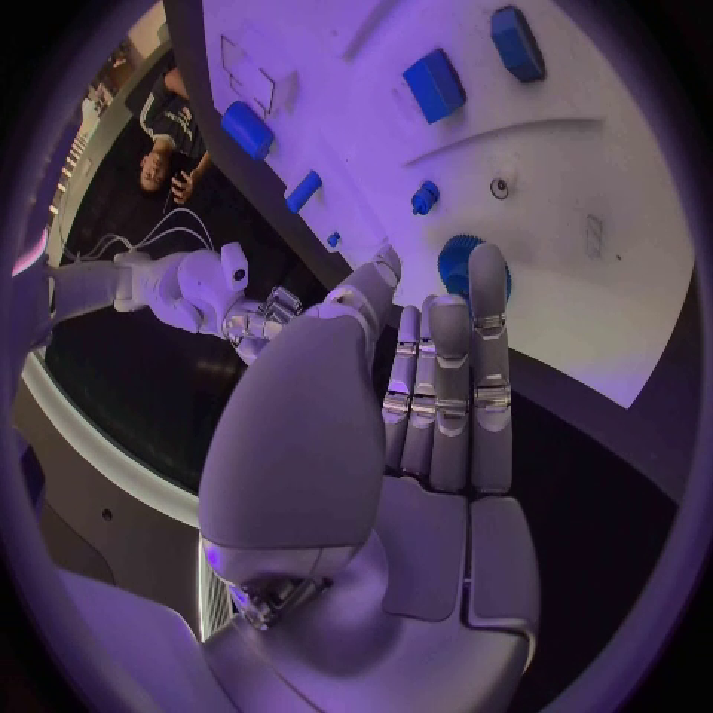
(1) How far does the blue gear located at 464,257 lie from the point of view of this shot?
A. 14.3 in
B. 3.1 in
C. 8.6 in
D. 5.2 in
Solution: D.
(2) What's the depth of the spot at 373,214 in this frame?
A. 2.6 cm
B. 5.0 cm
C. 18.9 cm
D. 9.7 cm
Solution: C.
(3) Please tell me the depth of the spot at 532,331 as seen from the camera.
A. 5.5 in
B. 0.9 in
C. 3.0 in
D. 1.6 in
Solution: A.
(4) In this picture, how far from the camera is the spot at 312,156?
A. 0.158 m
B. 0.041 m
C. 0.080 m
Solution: A.
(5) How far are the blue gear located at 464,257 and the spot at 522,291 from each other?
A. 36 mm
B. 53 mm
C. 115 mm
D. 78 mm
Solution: B.
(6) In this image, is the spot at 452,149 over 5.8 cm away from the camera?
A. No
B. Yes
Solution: B.
